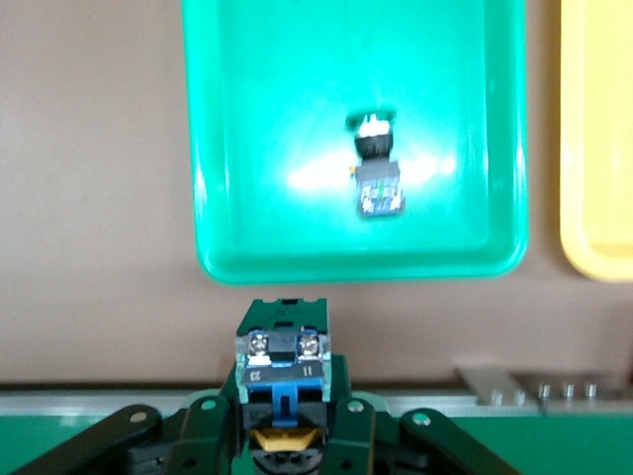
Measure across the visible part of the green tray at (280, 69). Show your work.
Real span: about 24.9 cm
Edge pixels: (191, 142), (525, 138)
Apparent span = sqrt((525 - 191)^2 + (142 - 138)^2) = 334 px
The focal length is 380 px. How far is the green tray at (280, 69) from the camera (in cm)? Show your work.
Depth = focal length * real span / apparent span = 380 * 24.9 / 334 = 28.3 cm
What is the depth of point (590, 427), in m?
0.238
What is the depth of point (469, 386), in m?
0.286
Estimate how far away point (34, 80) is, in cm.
33.1
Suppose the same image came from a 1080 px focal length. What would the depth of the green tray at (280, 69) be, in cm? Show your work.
Depth = focal length * real span / apparent span = 1080 * 24.9 / 334 = 80.5 cm
